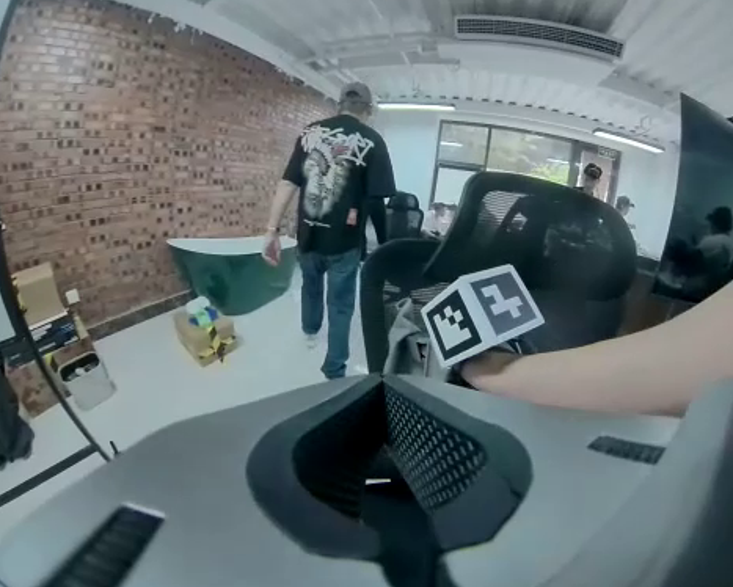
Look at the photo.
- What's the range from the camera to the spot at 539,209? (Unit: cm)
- ~25.3 centimeters
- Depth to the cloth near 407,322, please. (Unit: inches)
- ~13.0 inches
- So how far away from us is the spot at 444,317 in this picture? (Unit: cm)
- ~21.8 centimeters
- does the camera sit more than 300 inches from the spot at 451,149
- no
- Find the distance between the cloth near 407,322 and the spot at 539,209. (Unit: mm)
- ~239 millimeters
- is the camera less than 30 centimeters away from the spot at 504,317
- yes
